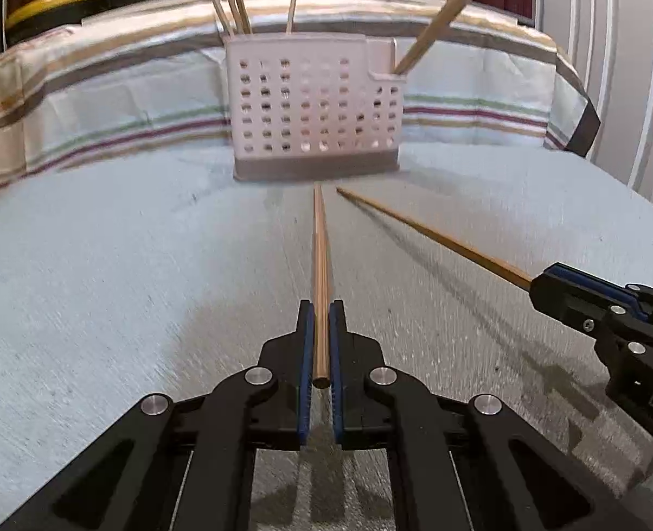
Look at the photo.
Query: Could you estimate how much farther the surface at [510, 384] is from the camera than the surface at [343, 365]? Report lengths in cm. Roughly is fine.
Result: Around 6 cm.
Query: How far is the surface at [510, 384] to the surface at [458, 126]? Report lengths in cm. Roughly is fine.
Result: Around 51 cm.
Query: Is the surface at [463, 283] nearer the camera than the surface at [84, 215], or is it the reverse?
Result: The surface at [463, 283].
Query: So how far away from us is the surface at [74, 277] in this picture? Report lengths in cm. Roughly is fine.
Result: Around 20 cm.
